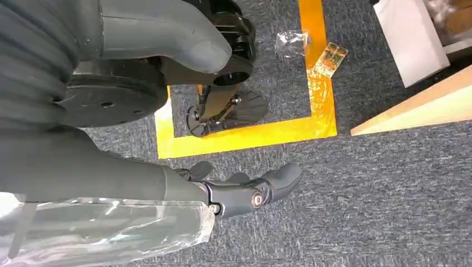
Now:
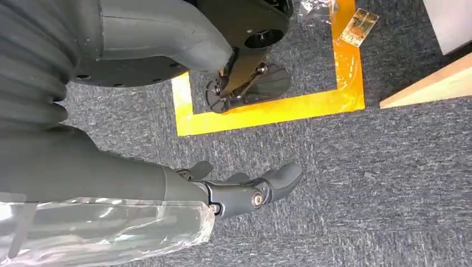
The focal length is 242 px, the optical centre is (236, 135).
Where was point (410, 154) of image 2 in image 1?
[379, 179]
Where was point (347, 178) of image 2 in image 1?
[321, 202]
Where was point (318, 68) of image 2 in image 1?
[293, 96]
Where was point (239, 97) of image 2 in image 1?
[218, 123]
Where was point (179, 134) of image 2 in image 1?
[160, 156]
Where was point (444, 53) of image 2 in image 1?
[406, 86]
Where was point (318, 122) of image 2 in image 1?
[294, 147]
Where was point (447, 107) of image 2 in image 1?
[411, 135]
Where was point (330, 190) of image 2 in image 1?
[306, 214]
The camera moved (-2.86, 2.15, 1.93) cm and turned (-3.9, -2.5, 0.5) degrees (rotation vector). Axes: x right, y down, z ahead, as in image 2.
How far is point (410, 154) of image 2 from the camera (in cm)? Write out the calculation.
In image 1: (379, 179)
Lens distortion: small
Without the rotation = (379, 179) rotated by (3.9, 2.5, -0.5) degrees = (392, 162)
Shift in x = 392 - 410 = -18 px
Pixels from centre = 392 - 236 = 156 px
Depth = (focal length * move right - pixels from centre * move ahead) / shift = (242 * (-2.86) - 156 * 1.93) / (-18) = (-692.12 - 301.08) / (-18) = -993.2 / (-18) = 55.2 cm
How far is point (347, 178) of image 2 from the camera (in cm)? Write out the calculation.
In image 1: (321, 202)
Lens distortion: small
Without the rotation = (321, 202) rotated by (3.9, 2.5, -0.5) degrees = (332, 185)
Shift in x = 332 - 347 = -15 px
Pixels from centre = 332 - 236 = 96 px
Depth = (focal length * move right - pixels from centre * move ahead) / shift = (242 * (-2.86) - 96 * 1.93) / (-15) = (-692.12 - 185.28) / (-15) = -877.4 / (-15) = 58.5 cm
